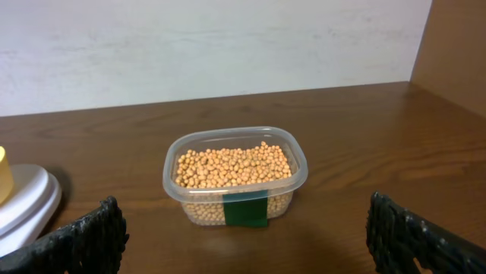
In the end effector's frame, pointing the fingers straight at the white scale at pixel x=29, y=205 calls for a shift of 24.9 cm to the left and 12.2 cm down.
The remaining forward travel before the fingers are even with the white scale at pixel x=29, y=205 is 15.2 cm.
